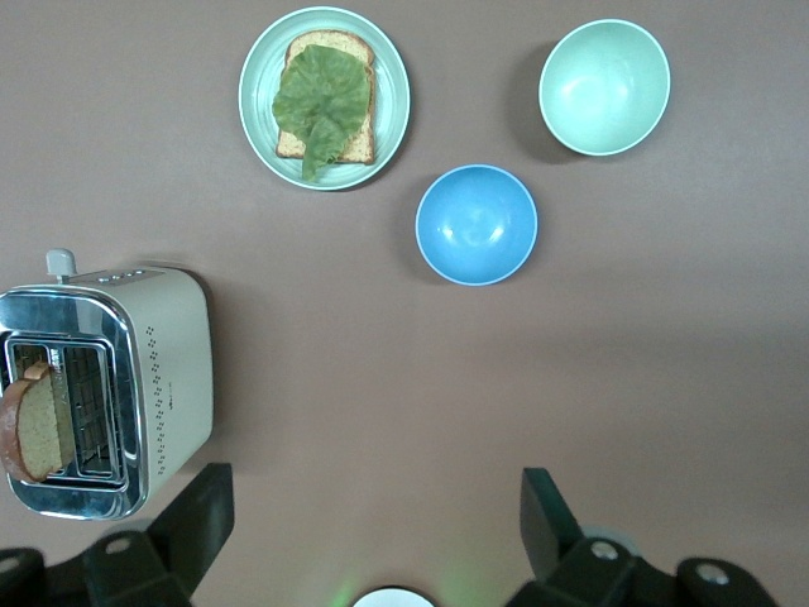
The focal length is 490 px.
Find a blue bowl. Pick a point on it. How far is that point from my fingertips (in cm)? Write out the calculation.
Where the fingertips would meet: pixel (377, 494), depth ≈ 16.4 cm
Blue bowl: pixel (475, 226), depth ≈ 58.3 cm
Forward = object depth - fingertip depth = 58.3 - 16.4 = 41.9 cm
Right of the fingertips ≈ 9.0 cm
Down from the fingertips ≈ -16.0 cm
Distance = sqrt(forward^2 + right^2 + down^2) = sqrt(41.9^2 + 9.0^2 + (-16.0)^2) = 45.7 cm
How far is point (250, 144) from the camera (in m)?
0.594
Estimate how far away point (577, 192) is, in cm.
58.6
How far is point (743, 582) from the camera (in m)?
0.093
